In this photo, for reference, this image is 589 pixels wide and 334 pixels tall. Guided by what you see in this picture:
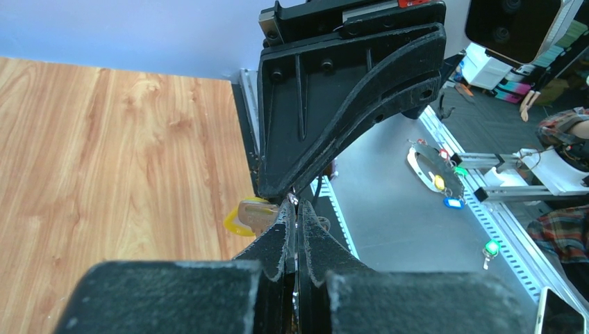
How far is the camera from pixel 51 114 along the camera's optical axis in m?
0.490

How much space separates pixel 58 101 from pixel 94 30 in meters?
0.177

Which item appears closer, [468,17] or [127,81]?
[468,17]

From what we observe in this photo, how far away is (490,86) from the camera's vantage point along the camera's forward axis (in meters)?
3.458

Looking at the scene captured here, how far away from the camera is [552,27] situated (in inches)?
5.53

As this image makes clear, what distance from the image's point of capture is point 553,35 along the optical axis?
14.8cm

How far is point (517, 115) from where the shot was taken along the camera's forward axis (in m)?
3.388

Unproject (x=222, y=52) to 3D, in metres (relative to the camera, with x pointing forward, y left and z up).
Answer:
(0.702, 0.181, 0.275)

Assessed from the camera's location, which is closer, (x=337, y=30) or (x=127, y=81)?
(x=337, y=30)

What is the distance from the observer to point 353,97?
0.495ft

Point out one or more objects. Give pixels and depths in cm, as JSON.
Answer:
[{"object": "yellow-headed key", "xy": [249, 216], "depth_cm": 16.4}]

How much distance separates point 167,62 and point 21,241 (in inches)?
18.22

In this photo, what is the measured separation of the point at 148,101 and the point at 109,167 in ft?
0.571

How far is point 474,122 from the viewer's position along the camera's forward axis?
2.903 m

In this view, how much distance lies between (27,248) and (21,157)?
0.150m

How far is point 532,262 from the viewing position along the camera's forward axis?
62.2 cm

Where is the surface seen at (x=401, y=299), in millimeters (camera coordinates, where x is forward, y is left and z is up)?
(32, -11, -14)
